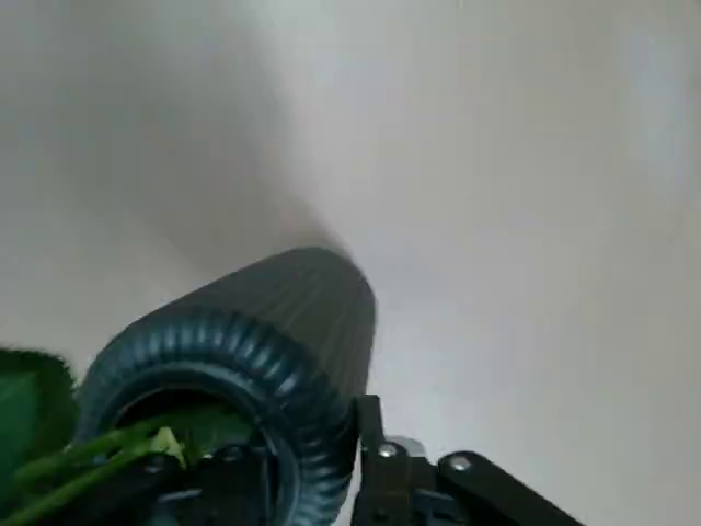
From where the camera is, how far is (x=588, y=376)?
370 mm

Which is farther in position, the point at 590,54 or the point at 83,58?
the point at 590,54

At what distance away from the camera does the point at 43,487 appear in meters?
0.100

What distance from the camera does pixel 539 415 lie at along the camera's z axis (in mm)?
368

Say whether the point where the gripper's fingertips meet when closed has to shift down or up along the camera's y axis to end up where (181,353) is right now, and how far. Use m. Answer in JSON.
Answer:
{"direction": "up", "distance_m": 0.029}

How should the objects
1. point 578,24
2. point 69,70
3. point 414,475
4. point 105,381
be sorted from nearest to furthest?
1. point 414,475
2. point 105,381
3. point 69,70
4. point 578,24

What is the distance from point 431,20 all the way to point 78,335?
371 mm

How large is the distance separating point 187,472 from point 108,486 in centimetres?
1.7

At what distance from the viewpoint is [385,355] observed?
1.147 ft

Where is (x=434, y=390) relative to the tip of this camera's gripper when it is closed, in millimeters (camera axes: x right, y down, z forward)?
(78, 52, 202)

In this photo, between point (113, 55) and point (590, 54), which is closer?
point (113, 55)

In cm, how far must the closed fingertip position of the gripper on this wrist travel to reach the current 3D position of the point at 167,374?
6.2

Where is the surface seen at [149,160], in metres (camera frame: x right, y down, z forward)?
(-0.154, -0.079, 0.321)

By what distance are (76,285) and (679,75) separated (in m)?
0.521

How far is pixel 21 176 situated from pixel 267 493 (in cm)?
32.7

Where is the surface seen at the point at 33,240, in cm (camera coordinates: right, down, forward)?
(-24.0, -1.8, 31.7)

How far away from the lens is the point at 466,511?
0.096 meters

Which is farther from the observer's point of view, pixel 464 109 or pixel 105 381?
pixel 464 109

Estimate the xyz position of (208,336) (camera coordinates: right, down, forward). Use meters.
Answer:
(-0.041, 0.021, 0.121)

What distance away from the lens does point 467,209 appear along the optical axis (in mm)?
348

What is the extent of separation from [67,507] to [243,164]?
272mm

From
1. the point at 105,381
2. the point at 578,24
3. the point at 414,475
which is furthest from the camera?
the point at 578,24

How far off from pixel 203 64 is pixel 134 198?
115 millimetres

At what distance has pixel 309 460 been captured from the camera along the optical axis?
0.397ft

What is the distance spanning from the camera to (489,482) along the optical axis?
0.313 feet

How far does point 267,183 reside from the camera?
1.085 ft

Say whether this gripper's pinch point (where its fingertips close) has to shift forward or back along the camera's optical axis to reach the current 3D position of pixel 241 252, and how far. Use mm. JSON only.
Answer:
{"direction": "forward", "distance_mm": 177}
